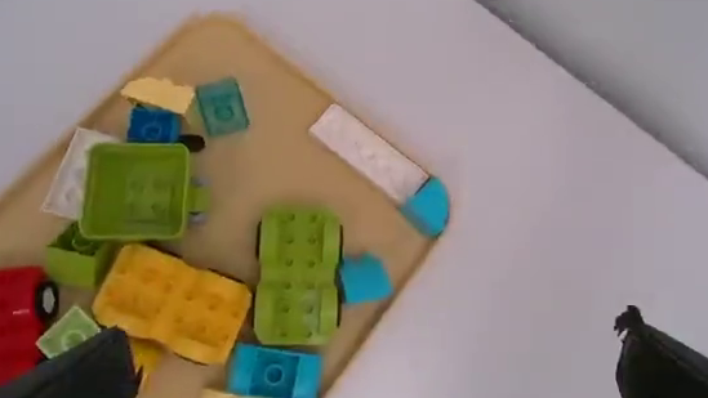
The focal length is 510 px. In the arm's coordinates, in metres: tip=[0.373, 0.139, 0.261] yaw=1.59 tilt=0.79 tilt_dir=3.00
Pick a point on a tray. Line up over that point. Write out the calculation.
Tray: pixel (262, 160)
Going straight down, the gripper lands at: (315, 342)
Error right in the picture: about -0.044 m
Error up in the picture: about 0.136 m
Picture right, in the arm's axes = (cos(yaw), sin(yaw)) = (cos(1.59), sin(1.59)) = (-0.019, 1.000)
Picture up, in the arm's axes = (-sin(yaw), cos(yaw)) = (-1.000, -0.019)
Move = error right * picture right + error up * picture up = -0.044 * (-0.019, 1.000) + 0.136 * (-1.000, -0.019) = (-0.135, -0.047) m
Goal = tip + move = (0.373, 0.139) + (-0.135, -0.047) = (0.238, 0.092) m
Length of the move = sqrt((-0.135)^2 + (-0.047)^2) = 0.143 m
Lined up before the move (within 0.02 m)? 0.143 >= 0.02, so no
